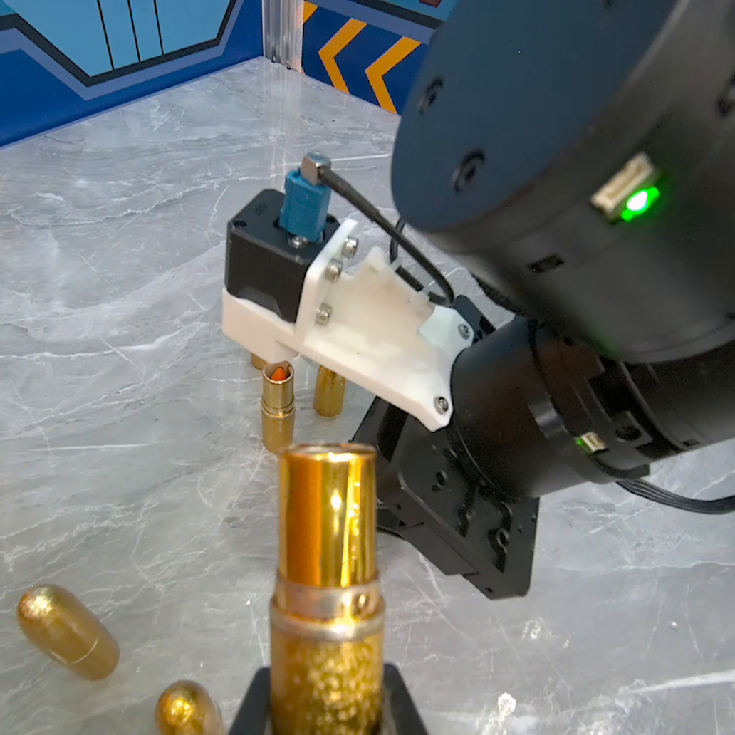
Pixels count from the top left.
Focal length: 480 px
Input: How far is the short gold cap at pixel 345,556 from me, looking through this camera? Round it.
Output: Approx. 7 centimeters.
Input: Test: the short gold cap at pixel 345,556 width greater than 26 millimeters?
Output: Nope.
